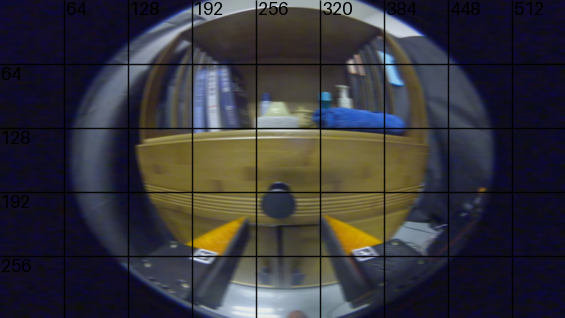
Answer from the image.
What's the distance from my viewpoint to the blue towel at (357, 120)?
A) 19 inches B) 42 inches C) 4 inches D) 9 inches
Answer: D
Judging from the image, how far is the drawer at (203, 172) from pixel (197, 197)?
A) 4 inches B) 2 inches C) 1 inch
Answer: B
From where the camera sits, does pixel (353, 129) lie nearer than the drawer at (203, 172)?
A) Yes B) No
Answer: B
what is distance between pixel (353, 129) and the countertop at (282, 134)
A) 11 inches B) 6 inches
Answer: B
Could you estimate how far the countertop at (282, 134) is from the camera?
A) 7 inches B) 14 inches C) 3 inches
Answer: A
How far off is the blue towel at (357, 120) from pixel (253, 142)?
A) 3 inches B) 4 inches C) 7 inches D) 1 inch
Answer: C
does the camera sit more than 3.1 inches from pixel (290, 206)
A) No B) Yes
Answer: B
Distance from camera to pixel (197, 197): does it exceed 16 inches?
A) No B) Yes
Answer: A
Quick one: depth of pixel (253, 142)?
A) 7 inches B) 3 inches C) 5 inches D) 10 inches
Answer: A
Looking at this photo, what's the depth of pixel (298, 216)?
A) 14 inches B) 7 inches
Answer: B
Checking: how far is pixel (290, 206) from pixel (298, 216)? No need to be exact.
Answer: 2 inches
